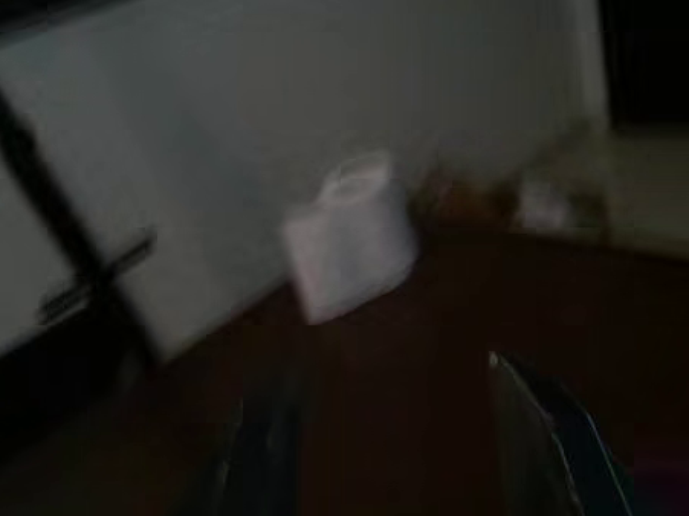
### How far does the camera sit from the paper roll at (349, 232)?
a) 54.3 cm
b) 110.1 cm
a) 54.3 cm

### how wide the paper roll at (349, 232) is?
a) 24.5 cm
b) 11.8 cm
b) 11.8 cm

